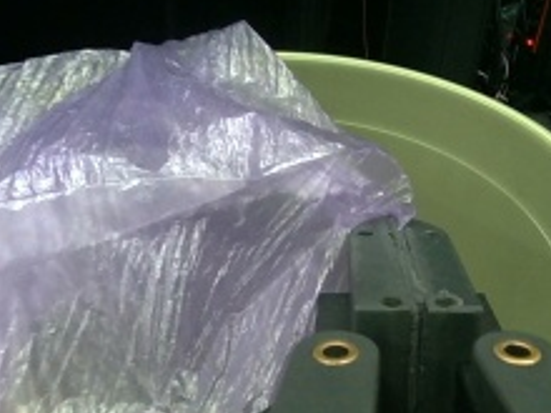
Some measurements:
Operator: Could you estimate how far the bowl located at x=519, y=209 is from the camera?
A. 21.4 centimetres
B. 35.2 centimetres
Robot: A
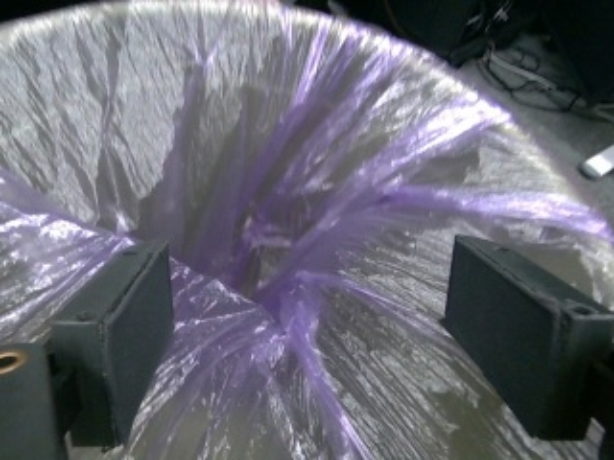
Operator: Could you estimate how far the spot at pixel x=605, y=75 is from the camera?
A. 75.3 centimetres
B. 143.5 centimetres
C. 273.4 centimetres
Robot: B
